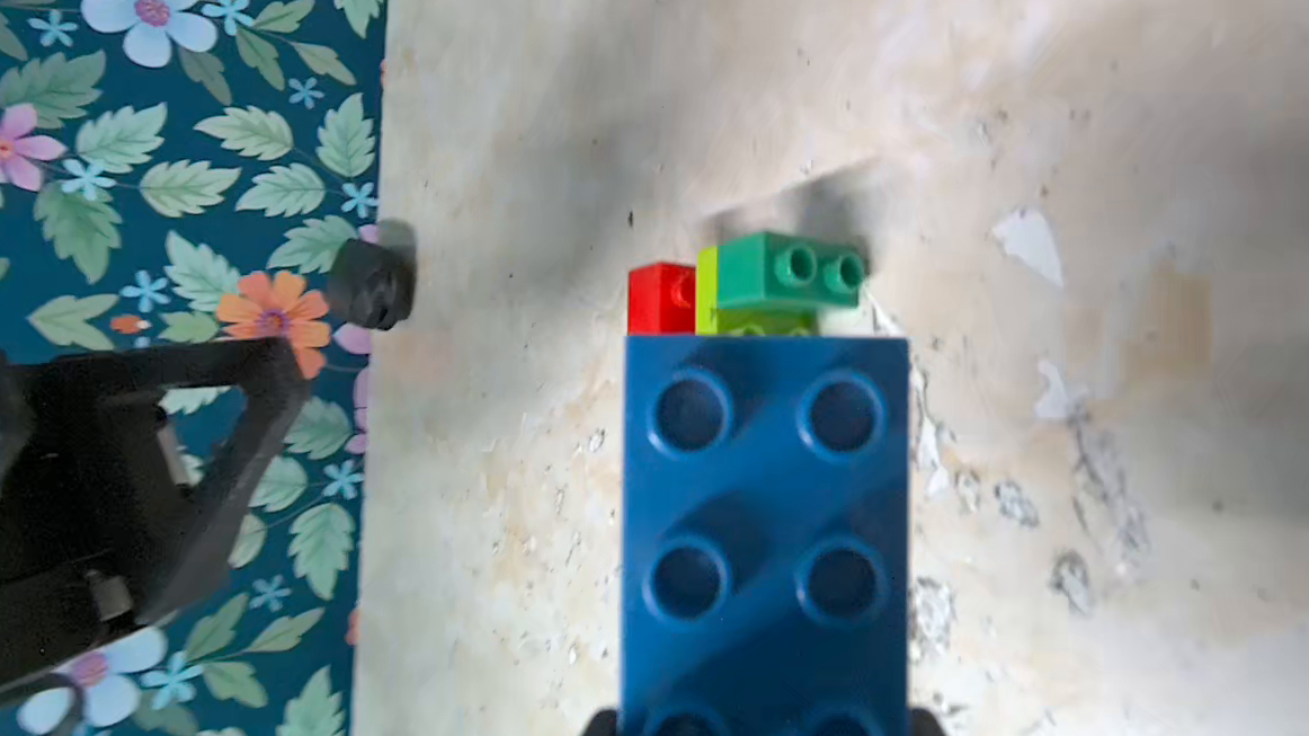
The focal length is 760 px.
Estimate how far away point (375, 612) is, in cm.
58.6
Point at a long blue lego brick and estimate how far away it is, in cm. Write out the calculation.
Position in the image: (763, 709)
Endpoints: (621, 649), (905, 651)
Apparent span = √((905 - 621)² + (651 - 649)²) = 284 px
Real span ≈ 3.0 cm
Depth = focal length × real span / apparent span = 760 × 3.0 / 284 = 8.0 cm
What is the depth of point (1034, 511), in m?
0.15
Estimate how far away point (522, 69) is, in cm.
41.1
